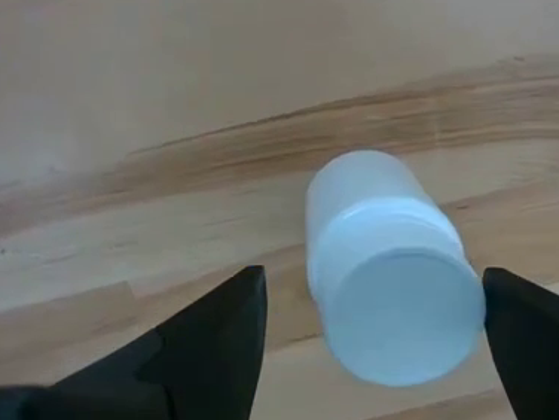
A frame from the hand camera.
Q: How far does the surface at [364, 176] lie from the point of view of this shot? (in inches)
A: About 5.5in.
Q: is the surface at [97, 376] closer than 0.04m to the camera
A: No
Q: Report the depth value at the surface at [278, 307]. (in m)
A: I'd estimate 0.187m.
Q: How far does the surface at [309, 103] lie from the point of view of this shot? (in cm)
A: Roughly 15.9cm from the viewpoint.
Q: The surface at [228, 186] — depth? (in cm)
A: The camera is 17.0cm from the surface at [228, 186].
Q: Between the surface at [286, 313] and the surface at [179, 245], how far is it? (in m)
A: Around 0.048m, point to point.
